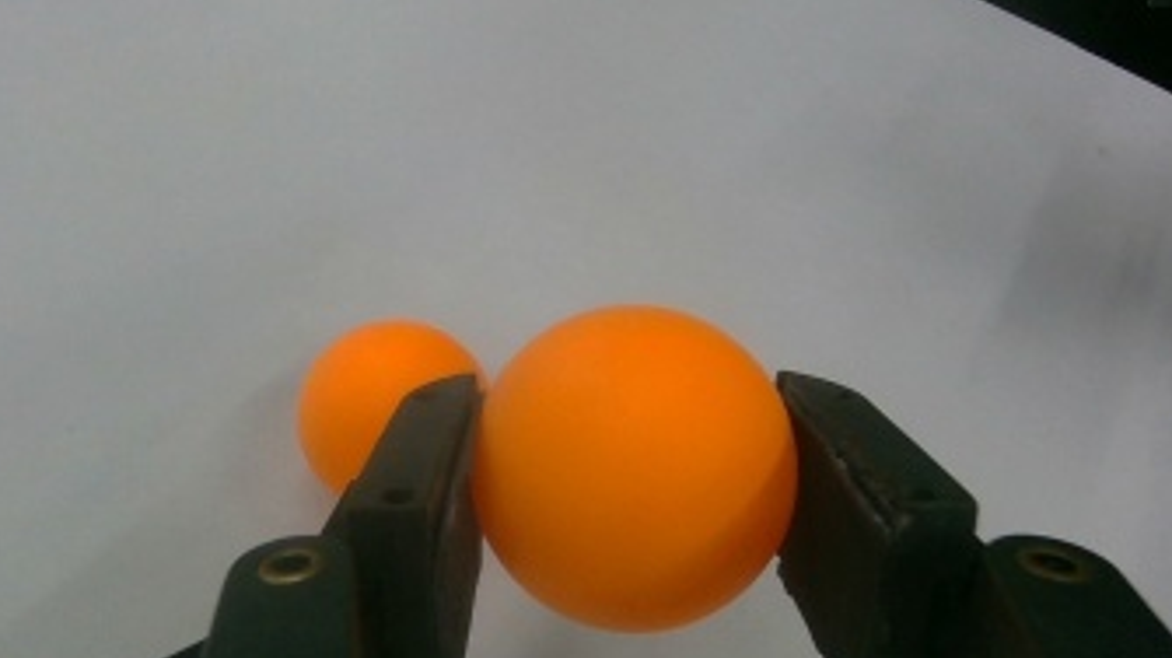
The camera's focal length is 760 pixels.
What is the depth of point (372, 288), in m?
0.203
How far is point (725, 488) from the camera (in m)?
0.072
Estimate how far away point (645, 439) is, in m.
0.071
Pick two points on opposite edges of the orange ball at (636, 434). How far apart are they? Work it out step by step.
Real span ≈ 3.4 cm
Opposite edges: (636, 306), (636, 631)
Span in the image = 631 - 306 = 325 px
